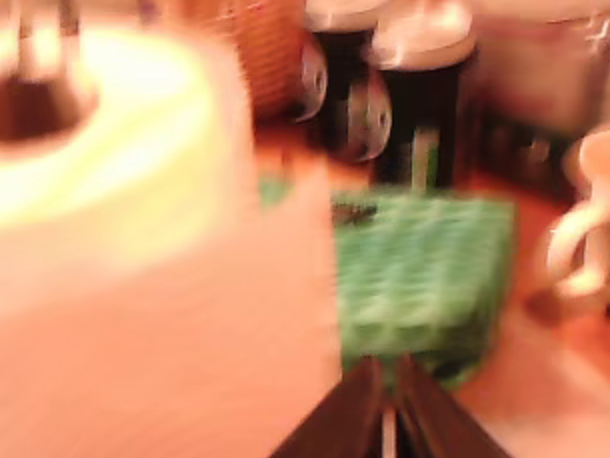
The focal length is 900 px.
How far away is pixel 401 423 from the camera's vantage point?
0.368 ft

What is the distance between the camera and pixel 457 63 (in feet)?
1.633

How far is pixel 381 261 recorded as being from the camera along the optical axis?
1.491 feet

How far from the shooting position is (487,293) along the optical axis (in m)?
0.418

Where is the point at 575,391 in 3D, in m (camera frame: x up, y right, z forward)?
(-0.078, 0.130, 0.429)

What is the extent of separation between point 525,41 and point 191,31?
213 mm

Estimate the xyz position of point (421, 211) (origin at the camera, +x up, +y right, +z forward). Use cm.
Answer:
(1.0, 6.7, 51.6)

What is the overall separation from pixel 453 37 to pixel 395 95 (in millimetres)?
46

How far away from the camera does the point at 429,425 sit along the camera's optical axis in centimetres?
10.6

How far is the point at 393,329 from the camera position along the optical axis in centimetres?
40.2

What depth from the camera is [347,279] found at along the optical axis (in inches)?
17.22

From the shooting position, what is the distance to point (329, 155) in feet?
1.956

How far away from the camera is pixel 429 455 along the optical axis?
10.0 cm

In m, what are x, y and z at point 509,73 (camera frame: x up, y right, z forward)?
(0.094, 0.123, 0.535)

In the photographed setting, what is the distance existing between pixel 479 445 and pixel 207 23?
1.695 ft
